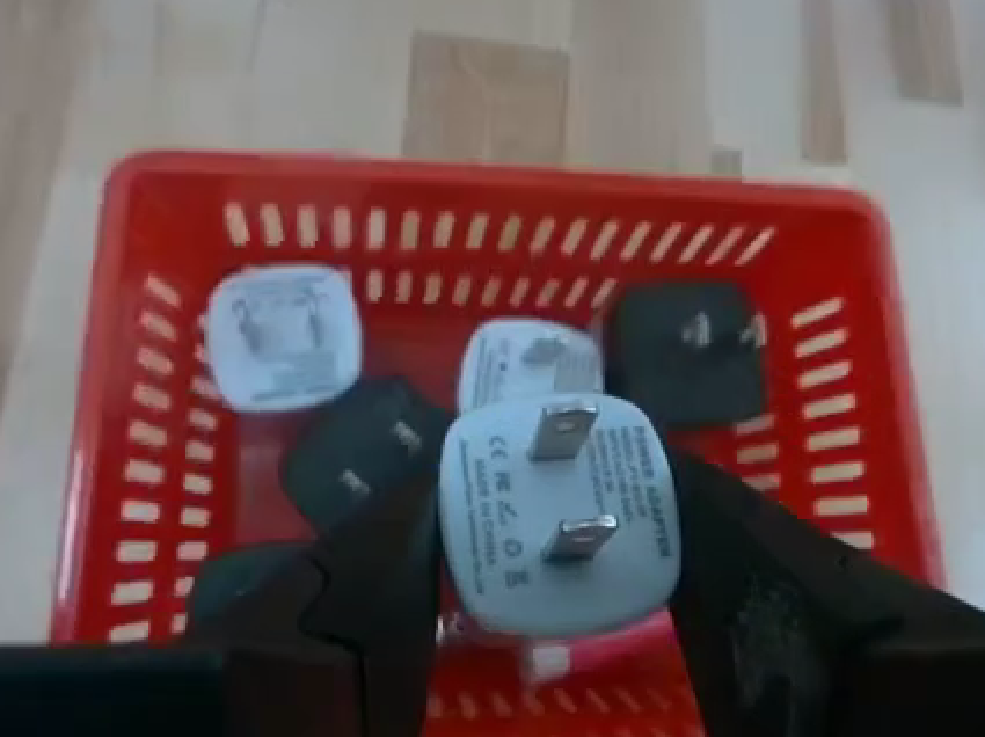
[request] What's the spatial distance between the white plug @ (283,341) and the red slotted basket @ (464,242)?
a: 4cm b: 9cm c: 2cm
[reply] a
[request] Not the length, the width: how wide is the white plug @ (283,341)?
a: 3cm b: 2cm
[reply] a
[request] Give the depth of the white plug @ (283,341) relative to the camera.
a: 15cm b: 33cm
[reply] a
